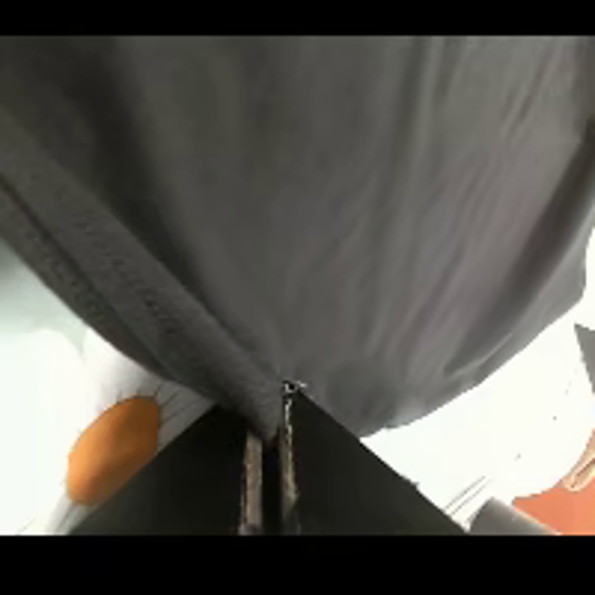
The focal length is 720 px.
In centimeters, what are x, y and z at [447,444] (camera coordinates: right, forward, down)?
(12.0, 57.4, 11.8)

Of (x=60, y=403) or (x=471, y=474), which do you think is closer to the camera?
(x=60, y=403)

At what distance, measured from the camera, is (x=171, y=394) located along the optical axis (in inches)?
9.61

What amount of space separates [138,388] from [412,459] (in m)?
0.323

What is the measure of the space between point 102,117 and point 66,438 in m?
0.096

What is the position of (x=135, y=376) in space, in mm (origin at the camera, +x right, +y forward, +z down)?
(-51, 225, 25)

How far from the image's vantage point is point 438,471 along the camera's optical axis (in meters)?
0.586

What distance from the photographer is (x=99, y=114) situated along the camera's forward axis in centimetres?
17.3

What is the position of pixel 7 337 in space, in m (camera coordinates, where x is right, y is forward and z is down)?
(-0.073, 0.179, 0.010)

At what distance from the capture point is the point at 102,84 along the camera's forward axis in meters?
0.169

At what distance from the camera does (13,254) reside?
0.560 feet

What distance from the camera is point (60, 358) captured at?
0.643 ft

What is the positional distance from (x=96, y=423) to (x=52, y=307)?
49 mm

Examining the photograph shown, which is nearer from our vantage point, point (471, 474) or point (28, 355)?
point (28, 355)

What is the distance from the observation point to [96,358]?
0.682ft

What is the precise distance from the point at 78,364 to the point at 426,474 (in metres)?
0.411

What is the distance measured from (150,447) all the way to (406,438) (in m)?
0.269

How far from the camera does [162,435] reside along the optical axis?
0.812 ft

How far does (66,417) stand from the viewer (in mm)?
207

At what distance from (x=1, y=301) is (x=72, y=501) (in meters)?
0.082
